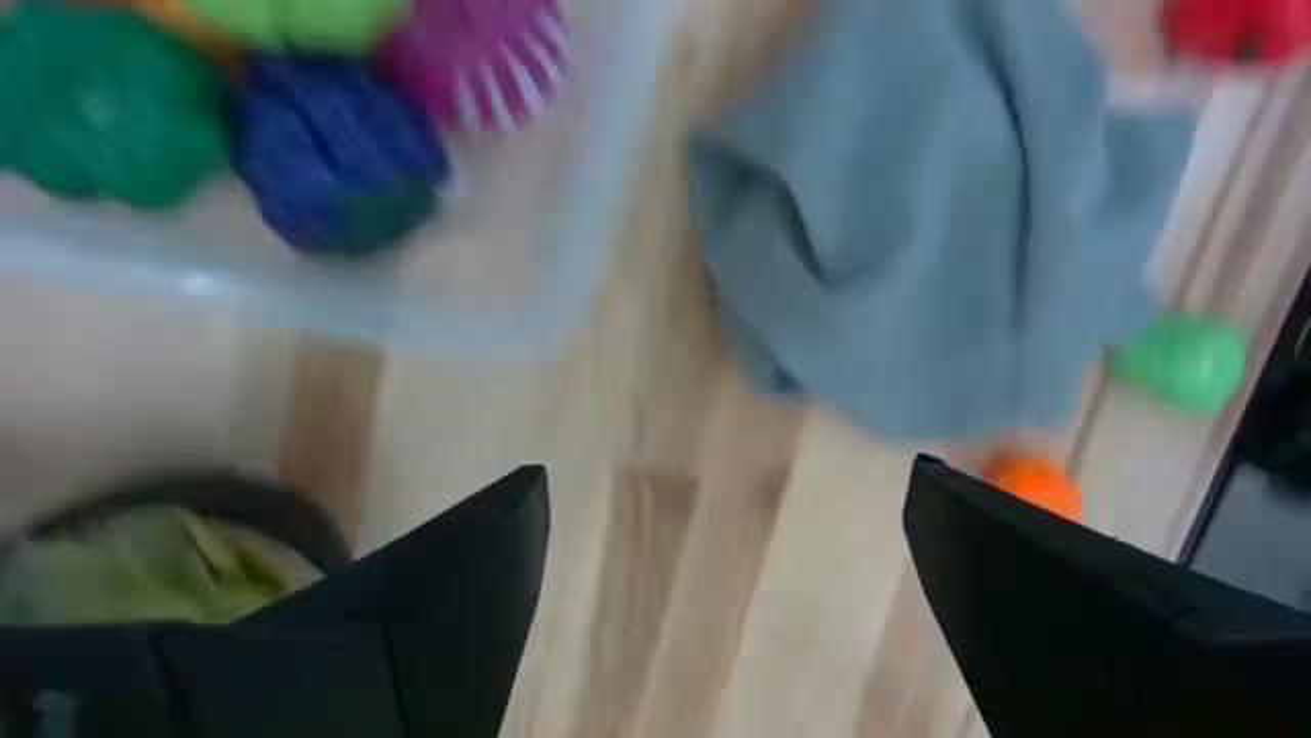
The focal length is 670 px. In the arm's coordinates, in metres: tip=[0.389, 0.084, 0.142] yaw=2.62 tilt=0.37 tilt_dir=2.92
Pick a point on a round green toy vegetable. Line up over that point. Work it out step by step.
Round green toy vegetable: pixel (1185, 359)
Spot straight below the gripper: (551, 339)
Offset right in the image ≈ 0.302 m
Offset up in the image ≈ -0.025 m
Image right, in the arm's axes = (cos(yaw), sin(yaw)) = (cos(2.62), sin(2.62)) = (-0.867, 0.498)
Image up, in the arm's axes = (-sin(yaw), cos(yaw)) = (-0.498, -0.867)
Move = offset right × image right + offset up × image up = 0.302 × (-0.867, 0.498) + (-0.025) × (-0.498, -0.867) = (-0.249, 0.172) m
New position = tip + move = (0.389, 0.084) + (-0.249, 0.172) = (0.140, 0.256) m
Length of the move = √((-0.249)² + 0.172²) = 0.303 m
Already lined up (within 0.02 m)? 0.303 ≥ 0.02, so no
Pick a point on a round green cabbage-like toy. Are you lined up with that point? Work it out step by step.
Round green cabbage-like toy: pixel (308, 31)
Spot straight below the gripper: (551, 339)
Offset right in the image ≈ -0.062 m
Offset up in the image ≈ 0.084 m
Image right, in the arm's axes = (cos(yaw), sin(yaw)) = (cos(2.62), sin(2.62)) = (-0.867, 0.498)
Image up, in the arm's axes = (-sin(yaw), cos(yaw)) = (-0.498, -0.867)
Move = offset right × image right + offset up × image up = -0.062 × (-0.867, 0.498) + 0.084 × (-0.498, -0.867) = (0.012, -0.104) m
New position = tip + move = (0.389, 0.084) + (0.012, -0.104) = (0.401, -0.020) m
Length of the move = √(0.012² + (-0.104)²) = 0.105 m
Lined up (within 0.02 m)? 0.105 ≥ 0.02, so no
